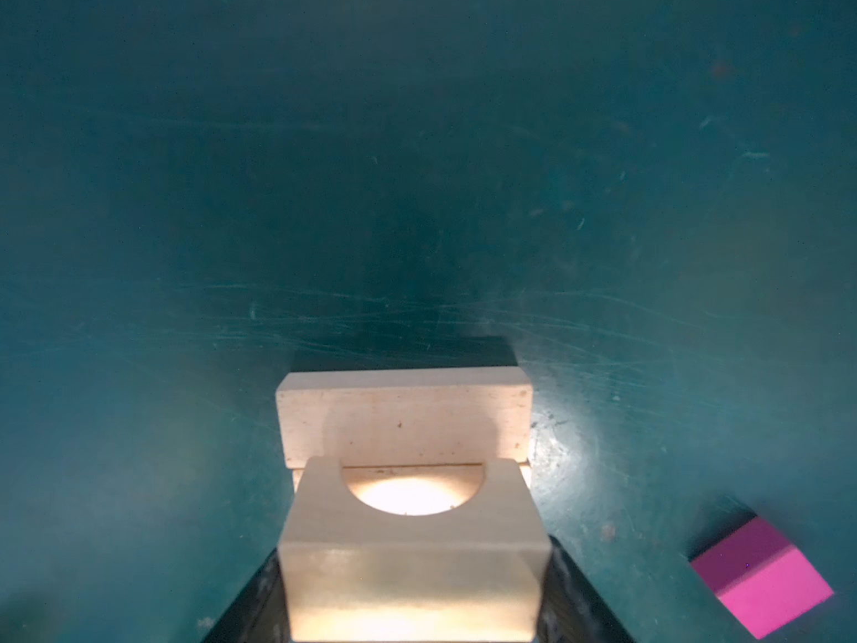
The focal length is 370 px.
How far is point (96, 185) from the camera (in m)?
0.103
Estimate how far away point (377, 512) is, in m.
0.085
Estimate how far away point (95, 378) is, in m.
0.120
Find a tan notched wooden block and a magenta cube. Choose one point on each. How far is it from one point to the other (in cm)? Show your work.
Tan notched wooden block: at (406, 415), depth ≈ 10.7 cm
Magenta cube: at (757, 572), depth ≈ 12.8 cm
Difference in the image plane ≈ 13.3 cm
Depth difference = 12.8 - 10.7 = 2.1 cm
Straight-line distance = √(difference in the image plane² + depth difference²) = √(13.3² + 2.1²) = 13.5 cm
